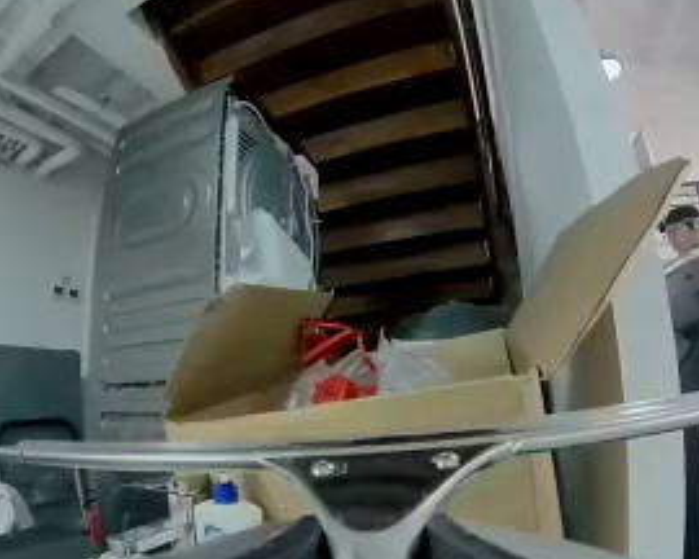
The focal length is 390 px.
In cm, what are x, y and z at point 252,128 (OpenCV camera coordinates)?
(-28.6, -44.9, 112.1)

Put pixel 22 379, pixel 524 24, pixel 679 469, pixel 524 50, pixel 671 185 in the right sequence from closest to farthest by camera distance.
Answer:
1. pixel 671 185
2. pixel 679 469
3. pixel 524 24
4. pixel 524 50
5. pixel 22 379

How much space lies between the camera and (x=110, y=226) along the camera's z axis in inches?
42.95

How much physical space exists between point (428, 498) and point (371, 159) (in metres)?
2.00

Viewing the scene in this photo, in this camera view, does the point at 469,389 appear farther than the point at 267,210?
No

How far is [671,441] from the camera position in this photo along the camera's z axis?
44.0cm

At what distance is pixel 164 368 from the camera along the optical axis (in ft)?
2.96

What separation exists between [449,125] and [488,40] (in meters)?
0.48

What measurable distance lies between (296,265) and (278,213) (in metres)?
0.17

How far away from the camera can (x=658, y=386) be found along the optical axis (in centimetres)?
47.0

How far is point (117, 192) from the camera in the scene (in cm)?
111.2

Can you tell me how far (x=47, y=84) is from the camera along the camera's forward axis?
1755mm

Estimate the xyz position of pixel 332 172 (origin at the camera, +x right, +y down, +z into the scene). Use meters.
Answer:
(-0.093, -0.581, 2.096)

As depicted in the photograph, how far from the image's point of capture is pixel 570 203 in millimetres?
740

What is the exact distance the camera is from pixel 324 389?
49.7cm

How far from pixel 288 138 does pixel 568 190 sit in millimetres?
945

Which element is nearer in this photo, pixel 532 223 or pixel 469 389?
pixel 469 389
